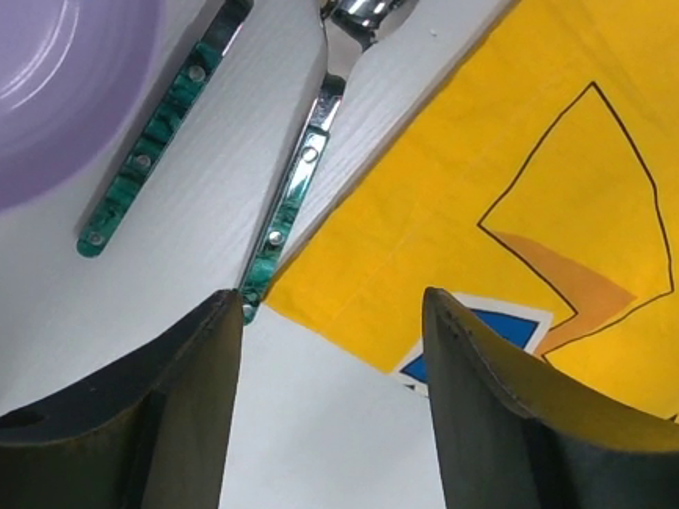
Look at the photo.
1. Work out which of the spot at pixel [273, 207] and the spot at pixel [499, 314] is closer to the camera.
spot at pixel [273, 207]
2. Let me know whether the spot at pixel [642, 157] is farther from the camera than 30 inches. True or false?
False
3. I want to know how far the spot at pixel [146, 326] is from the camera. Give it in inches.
13
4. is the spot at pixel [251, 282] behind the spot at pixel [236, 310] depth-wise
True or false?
True
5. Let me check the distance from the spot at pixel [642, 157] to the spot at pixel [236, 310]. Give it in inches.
11
